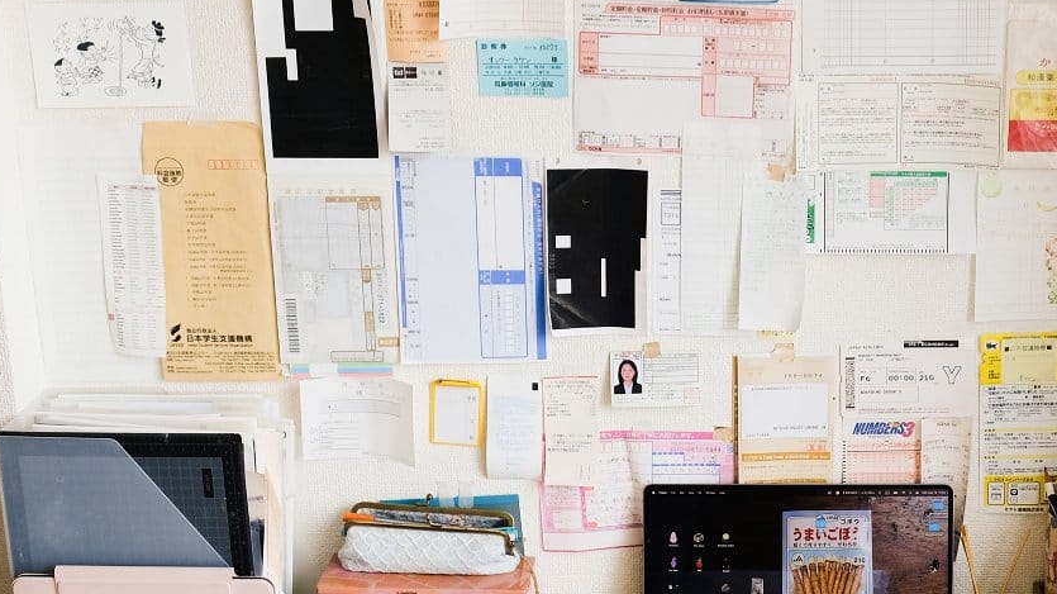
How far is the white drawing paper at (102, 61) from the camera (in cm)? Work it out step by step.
Opposite edges: (31, 56), (191, 54)
Actual size ≈ 17.9 cm
Apparent size = √((191 - 31)² + (56 - 54)²) = 160 px
Focal length ≈ 1670 px
Depth = focal length · actual size / apparent size = 1670 · 17.9 / 160 = 186.8 cm
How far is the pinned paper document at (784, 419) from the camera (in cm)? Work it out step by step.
Opposite edges: (784, 356), (784, 483)
Actual size ≈ 15.2 cm
Apparent size = 483 - 356 = 127 px
Depth = focal length · actual size / apparent size = 1670 · 15.2 / 127 = 199.9 cm
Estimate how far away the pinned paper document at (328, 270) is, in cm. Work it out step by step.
Opposite edges: (330, 191), (338, 371)
Actual size ≈ 21.0 cm
Apparent size = √((338 - 330)² + (371 - 191)²) = 180 px
Depth = focal length · actual size / apparent size = 1670 · 21.0 / 180 = 194.8 cm
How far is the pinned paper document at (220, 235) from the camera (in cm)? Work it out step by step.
Opposite edges: (201, 122), (220, 381)
Actual size ≈ 30.1 cm
Apparent size = √((220 - 201)² + (381 - 122)²) = 260 px
Depth = focal length · actual size / apparent size = 1670 · 30.1 / 260 = 193.3 cm
